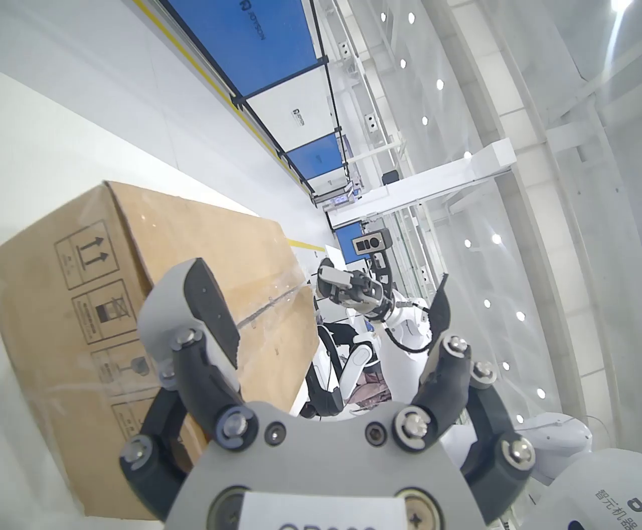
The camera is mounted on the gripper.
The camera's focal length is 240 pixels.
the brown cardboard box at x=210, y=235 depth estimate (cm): 22.2
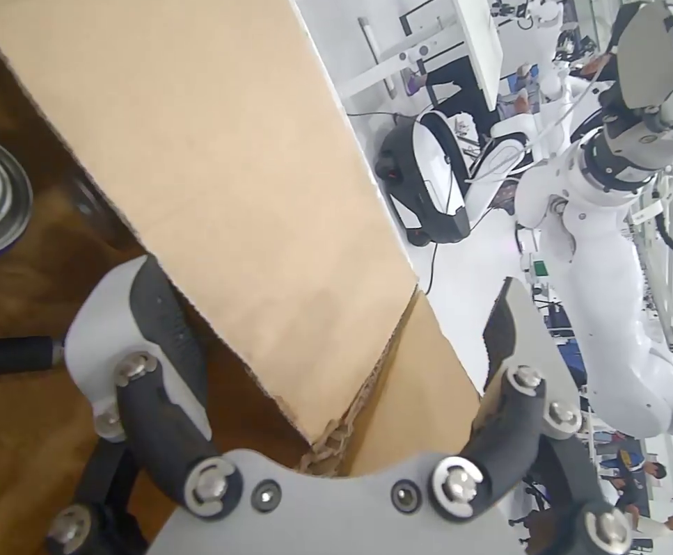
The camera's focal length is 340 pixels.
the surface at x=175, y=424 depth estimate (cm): 7.0
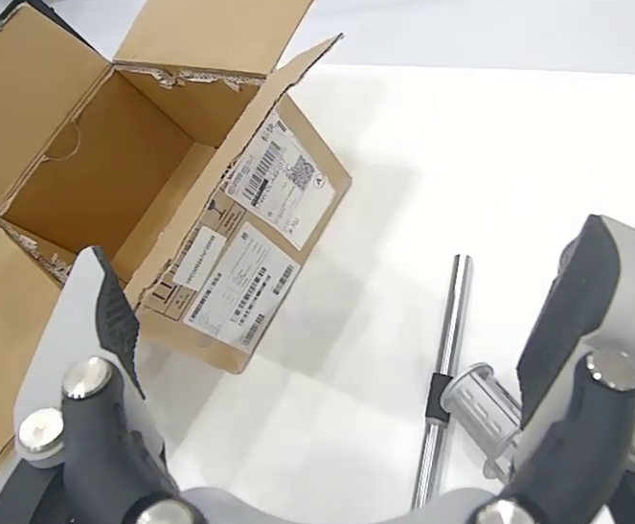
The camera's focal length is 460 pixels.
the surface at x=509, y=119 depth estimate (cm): 42.7
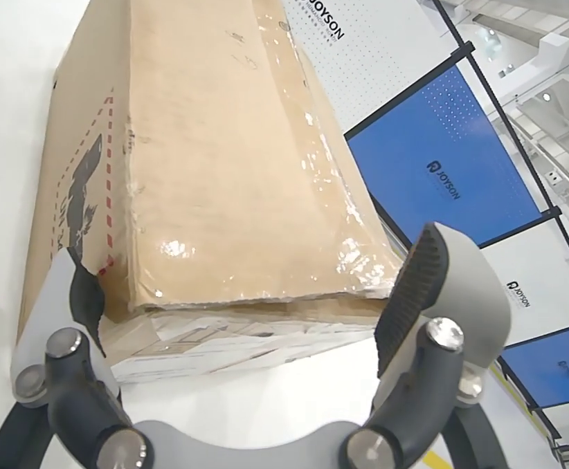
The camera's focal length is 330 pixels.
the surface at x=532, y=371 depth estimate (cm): 386.9
